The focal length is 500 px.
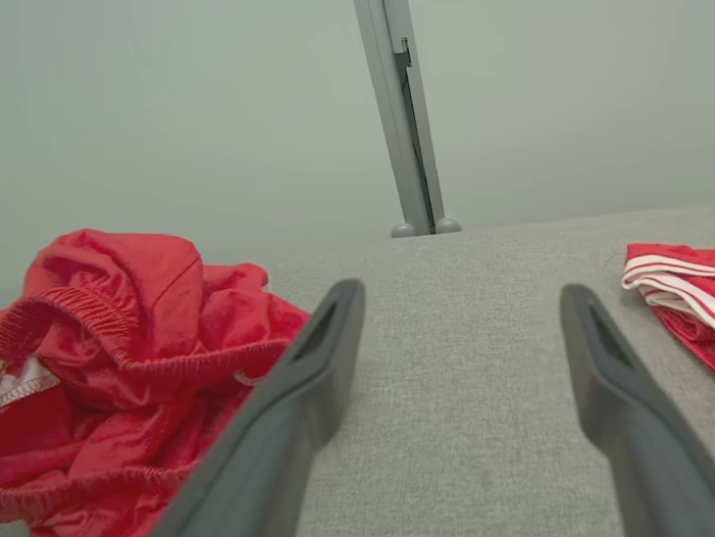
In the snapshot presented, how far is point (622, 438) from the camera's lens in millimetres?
69

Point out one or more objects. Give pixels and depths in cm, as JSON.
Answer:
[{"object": "garment", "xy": [114, 318], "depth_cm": 25.5}]

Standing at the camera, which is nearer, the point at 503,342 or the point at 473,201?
the point at 503,342

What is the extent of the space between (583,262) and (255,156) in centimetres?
55.4

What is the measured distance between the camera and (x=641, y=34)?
552 millimetres

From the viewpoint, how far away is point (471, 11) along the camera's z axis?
598 millimetres

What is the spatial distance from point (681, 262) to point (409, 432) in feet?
0.637

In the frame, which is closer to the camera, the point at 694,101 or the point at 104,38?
the point at 694,101

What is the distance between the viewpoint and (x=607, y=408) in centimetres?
7.4

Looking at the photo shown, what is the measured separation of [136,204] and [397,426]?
737 millimetres

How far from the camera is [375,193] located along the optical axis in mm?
759

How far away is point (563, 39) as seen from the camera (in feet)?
1.907

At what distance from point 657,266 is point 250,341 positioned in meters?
0.239

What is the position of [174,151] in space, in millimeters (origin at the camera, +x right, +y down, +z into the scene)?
(-263, -174, 808)

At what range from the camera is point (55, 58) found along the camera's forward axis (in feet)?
2.555

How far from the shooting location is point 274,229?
32.92 inches

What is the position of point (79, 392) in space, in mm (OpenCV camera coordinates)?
(-139, 63, 286)

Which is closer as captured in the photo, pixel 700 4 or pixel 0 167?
pixel 700 4
